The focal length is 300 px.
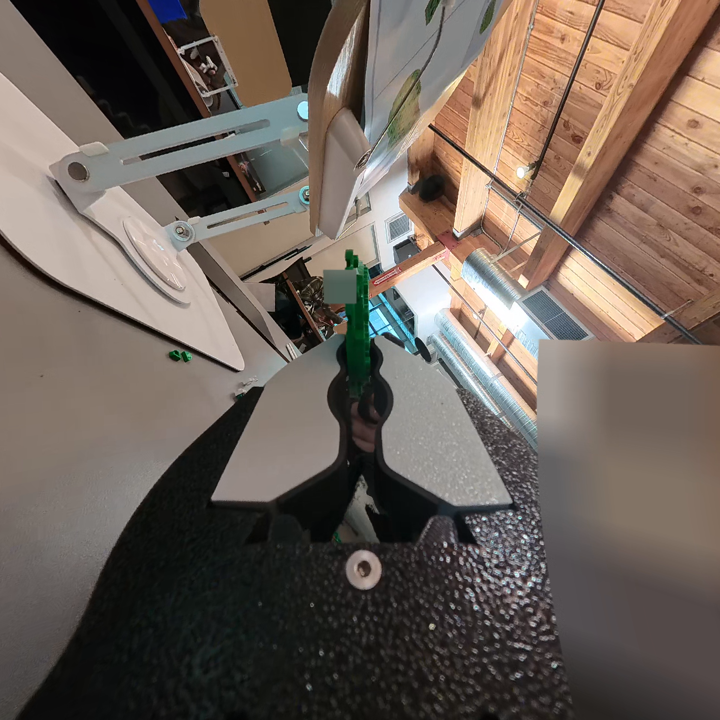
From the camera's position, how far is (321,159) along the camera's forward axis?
0.630ft

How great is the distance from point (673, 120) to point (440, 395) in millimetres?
3175

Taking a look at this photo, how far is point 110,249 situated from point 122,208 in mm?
68

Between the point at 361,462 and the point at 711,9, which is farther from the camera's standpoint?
the point at 711,9

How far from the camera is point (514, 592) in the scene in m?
0.047

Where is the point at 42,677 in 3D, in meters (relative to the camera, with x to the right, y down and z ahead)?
(-0.076, 0.076, 0.072)

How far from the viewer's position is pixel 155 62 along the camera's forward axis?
1082 millimetres

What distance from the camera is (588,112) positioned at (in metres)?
2.379

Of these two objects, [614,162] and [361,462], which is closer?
[361,462]

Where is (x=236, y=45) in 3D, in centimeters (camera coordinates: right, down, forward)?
(-46.5, -118.7, 113.9)

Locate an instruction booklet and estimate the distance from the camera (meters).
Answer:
[409, 78], 0.163 meters

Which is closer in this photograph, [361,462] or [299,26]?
[361,462]

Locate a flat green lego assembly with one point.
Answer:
(356, 308)

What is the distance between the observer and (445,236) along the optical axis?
4380 millimetres

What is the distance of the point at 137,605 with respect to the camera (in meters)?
0.048

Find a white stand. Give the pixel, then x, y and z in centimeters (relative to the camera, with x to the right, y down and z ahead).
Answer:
(163,163), at (-11.4, -11.4, 17.6)

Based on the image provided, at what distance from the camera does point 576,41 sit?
2.216 metres

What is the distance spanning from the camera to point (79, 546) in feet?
0.307

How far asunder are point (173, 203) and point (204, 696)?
1.763 feet

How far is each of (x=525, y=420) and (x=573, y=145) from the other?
3692 mm
